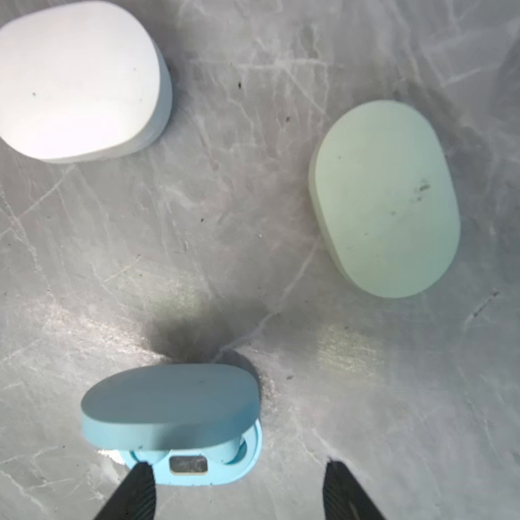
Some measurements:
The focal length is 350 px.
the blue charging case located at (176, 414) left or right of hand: left
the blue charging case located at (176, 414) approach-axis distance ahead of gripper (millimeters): 16
